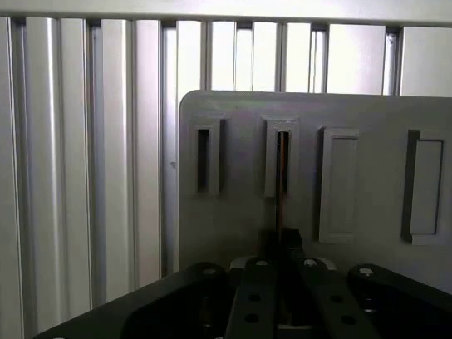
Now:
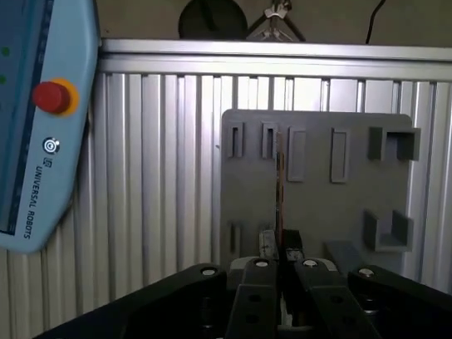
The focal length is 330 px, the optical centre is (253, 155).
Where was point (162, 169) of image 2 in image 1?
[61, 211]
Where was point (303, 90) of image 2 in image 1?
[348, 51]
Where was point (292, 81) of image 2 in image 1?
[326, 31]
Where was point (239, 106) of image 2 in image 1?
[215, 84]
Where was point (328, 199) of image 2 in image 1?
hidden
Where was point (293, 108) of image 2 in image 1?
[327, 87]
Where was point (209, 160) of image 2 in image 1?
[156, 194]
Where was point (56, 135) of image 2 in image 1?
out of view
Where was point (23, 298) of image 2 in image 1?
out of view
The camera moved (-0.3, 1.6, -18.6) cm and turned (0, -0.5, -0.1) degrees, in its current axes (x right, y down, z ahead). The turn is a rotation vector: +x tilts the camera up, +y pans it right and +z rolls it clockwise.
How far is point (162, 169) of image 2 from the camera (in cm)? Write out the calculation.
Same point in image 1: (61, 211)
Lens distortion: small
Corrected for the turn = (61, 211) rotated by (0, 0.5, 0.1) degrees = (65, 210)
Shift in x = 65 - 162 = -97 px
Pixels from centre = 65 - 253 = -188 px
Depth = (focal length * move right - pixels from centre * move ahead) / shift = (330 * (-0.3) - (-188) * (-18.6)) / (-97) = (-99 - 3496.8) / (-97) = -3595.8 / (-97) = 37.1 cm
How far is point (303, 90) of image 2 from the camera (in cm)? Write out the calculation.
Same point in image 1: (348, 51)
Lens distortion: small
Corrected for the turn = (348, 51) rotated by (0, 0.5, 0.1) degrees = (351, 51)
Shift in x = 351 - 303 = 48 px
Pixels from centre = 351 - 253 = 98 px
Depth = (focal length * move right - pixels from centre * move ahead) / shift = (330 * (-0.3) - 98 * (-18.6)) / 48 = (-99 - (-1822.8)) / 48 = 1723.8 / 48 = 35.9 cm
